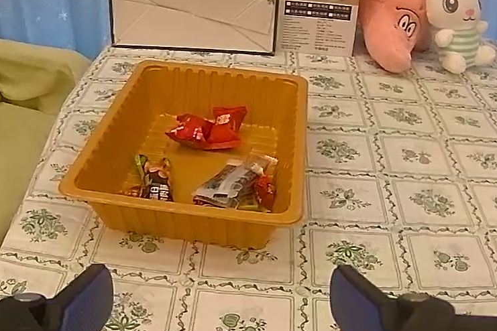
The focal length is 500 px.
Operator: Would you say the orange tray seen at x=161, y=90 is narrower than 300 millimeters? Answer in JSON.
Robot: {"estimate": true}
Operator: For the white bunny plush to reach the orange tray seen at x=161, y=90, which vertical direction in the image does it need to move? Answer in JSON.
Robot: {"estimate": "down"}
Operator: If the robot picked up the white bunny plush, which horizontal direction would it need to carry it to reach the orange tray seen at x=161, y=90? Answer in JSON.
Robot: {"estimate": "left"}
